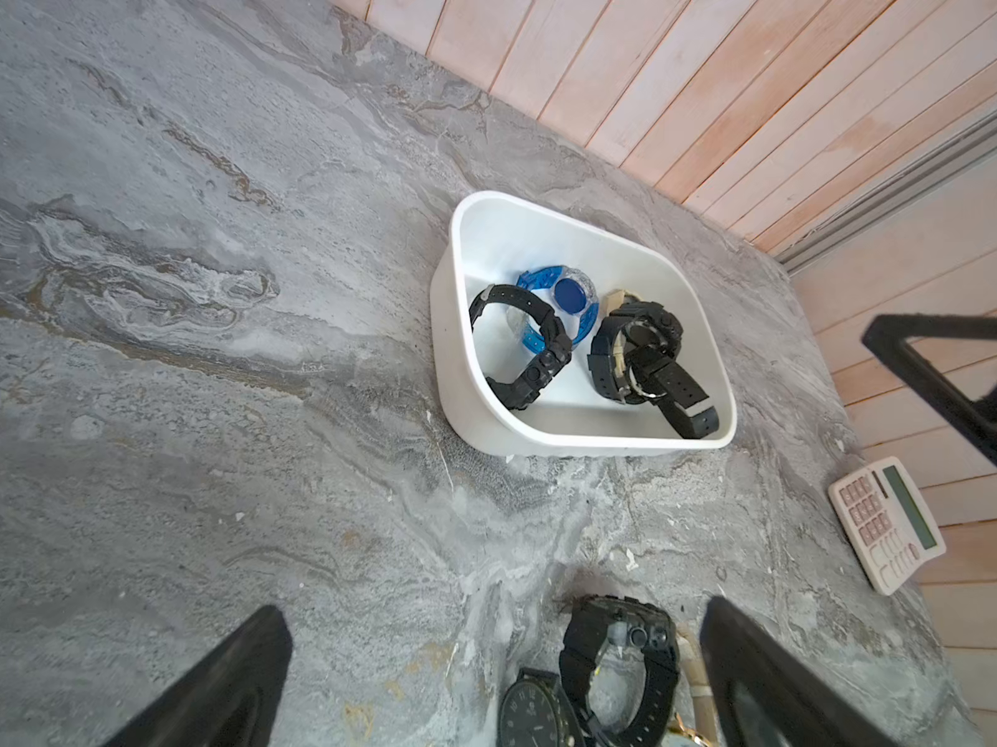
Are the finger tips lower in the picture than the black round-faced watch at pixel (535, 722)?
No.
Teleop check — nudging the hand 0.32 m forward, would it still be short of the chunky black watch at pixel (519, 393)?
No.
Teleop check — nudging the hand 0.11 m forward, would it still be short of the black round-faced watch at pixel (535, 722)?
No.
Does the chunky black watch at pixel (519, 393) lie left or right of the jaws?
Right.
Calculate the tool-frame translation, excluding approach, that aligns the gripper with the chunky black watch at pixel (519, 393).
1.6 cm to the right, 3.6 cm down.
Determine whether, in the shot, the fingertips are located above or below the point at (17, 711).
Above.
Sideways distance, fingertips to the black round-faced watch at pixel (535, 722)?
2.0 cm to the right.
